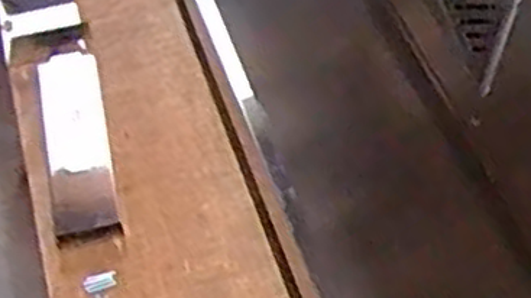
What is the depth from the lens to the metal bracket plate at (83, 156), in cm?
110.8
